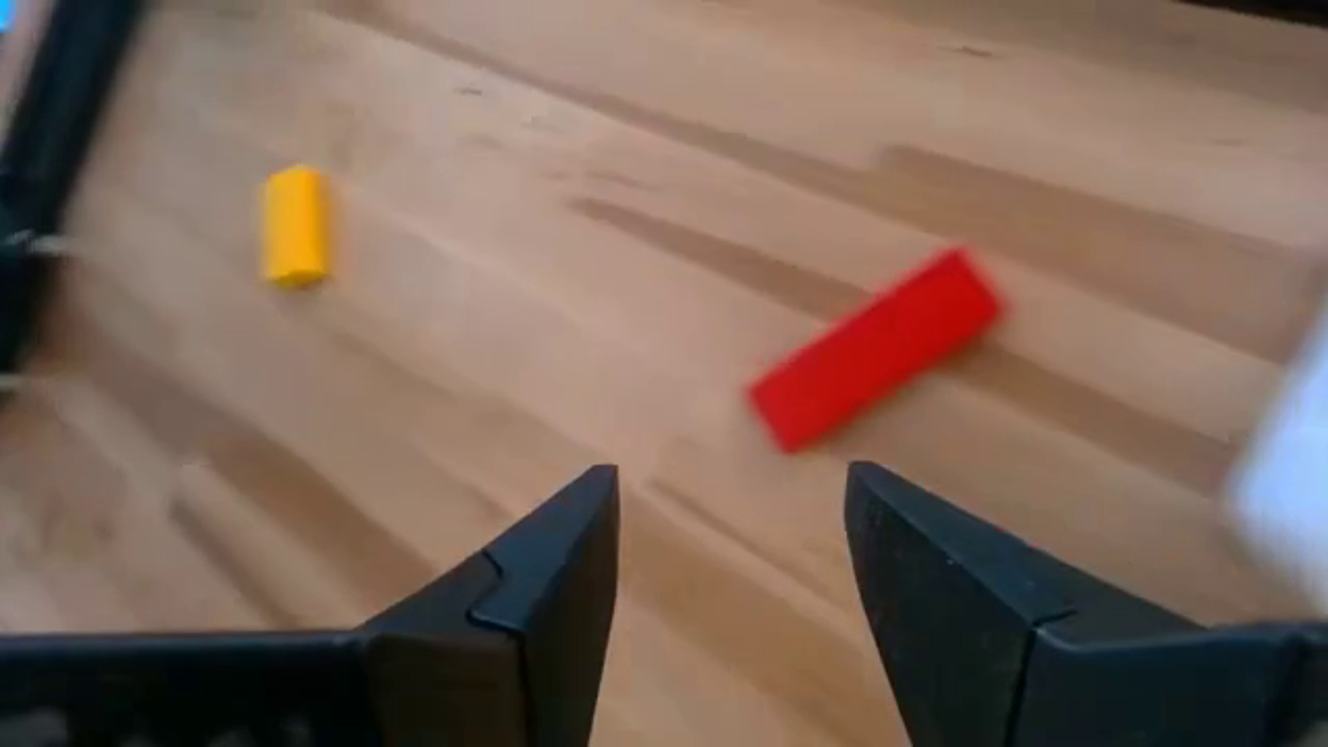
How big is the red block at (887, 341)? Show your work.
Physical span ≈ 8.7 cm
Edges: (766, 420), (982, 281)
Span in the image = sqrt((982 - 766)^2 + (420 - 281)^2) = 257 px
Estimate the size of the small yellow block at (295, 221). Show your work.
Physical span ≈ 6.4 cm
Edges: (295, 167), (295, 285)
Span in the image = 285 - 167 = 118 px
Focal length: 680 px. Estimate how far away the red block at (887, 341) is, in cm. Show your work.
Distance from the camera = focal length * physical span / span in the image = 680 * 8.7 / 257 = 23.0 cm
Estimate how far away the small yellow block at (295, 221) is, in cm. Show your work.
Distance from the camera = focal length * physical span / span in the image = 680 * 6.4 / 118 = 36.9 cm
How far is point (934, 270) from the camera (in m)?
0.23
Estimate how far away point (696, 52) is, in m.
0.28
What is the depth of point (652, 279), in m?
0.28
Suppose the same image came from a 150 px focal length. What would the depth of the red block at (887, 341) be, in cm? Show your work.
Distance from the camera = focal length * physical span / span in the image = 150 * 8.7 / 257 = 5.1 cm
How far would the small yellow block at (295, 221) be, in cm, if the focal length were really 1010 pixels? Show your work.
Distance from the camera = focal length * physical span / span in the image = 1010 * 6.4 / 118 = 54.8 cm
